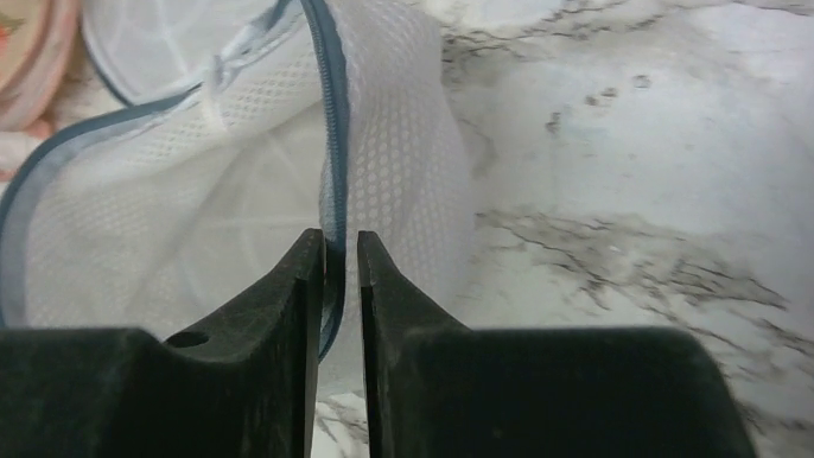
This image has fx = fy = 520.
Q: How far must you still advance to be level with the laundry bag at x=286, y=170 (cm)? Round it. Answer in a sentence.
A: To be level with the laundry bag at x=286, y=170, the gripper must still advance 9cm.
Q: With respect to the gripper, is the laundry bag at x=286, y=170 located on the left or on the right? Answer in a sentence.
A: To bring the tool in line with the laundry bag at x=286, y=170, nudge it left.
